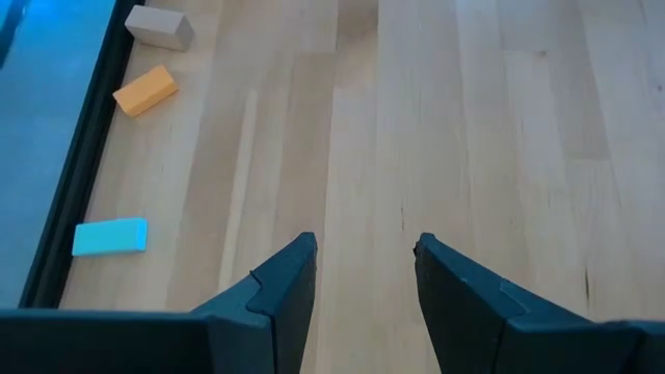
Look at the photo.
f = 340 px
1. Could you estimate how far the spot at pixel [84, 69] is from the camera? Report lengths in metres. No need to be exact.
Around 0.39 metres.
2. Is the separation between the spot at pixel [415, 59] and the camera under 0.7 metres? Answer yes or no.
Yes
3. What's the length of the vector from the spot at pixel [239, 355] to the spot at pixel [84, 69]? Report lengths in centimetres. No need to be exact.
Estimated: 48 centimetres.
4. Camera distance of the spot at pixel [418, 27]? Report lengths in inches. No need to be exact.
Somewhere near 16 inches.
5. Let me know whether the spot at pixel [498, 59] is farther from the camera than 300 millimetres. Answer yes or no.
Yes
